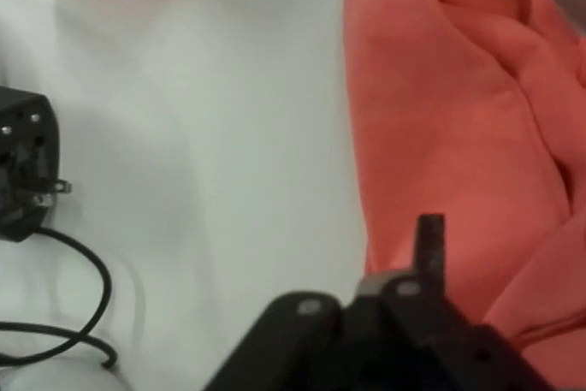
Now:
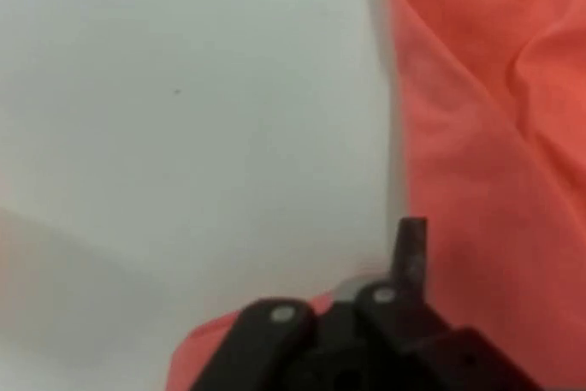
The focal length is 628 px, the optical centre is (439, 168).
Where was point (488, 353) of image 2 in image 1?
on the gripper
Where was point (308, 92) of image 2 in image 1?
out of view
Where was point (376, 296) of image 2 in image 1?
on the gripper
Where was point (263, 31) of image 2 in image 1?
out of view
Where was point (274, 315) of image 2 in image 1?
on the gripper
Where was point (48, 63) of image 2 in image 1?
out of view
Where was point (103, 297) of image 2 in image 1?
out of view
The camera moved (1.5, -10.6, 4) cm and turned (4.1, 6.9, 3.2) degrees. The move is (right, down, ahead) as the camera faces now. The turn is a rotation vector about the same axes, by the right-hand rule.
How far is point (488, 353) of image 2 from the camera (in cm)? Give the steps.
Match in image 1: it moves with the camera, so can't triangulate
Depth by eye ≈ 9.6 cm
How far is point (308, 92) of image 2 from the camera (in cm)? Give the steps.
Match in image 1: out of view, so can't triangulate
Depth by eye ≈ 20.1 cm
